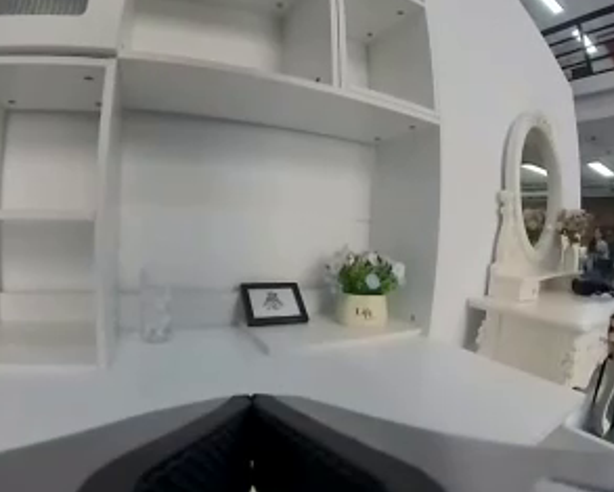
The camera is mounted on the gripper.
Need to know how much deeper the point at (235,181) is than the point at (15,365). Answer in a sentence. Depth difference is 39.6 cm.
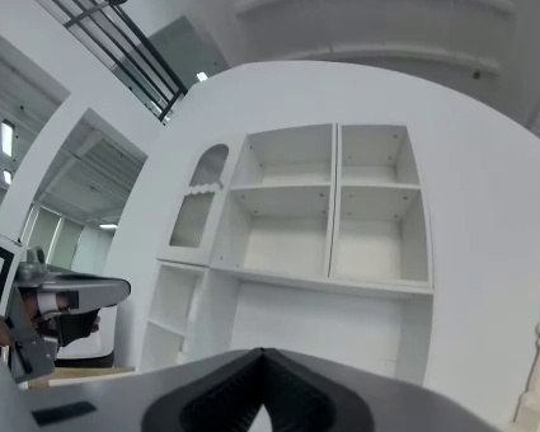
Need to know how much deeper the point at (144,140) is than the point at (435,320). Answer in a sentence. Depth difference is 146.6 cm.
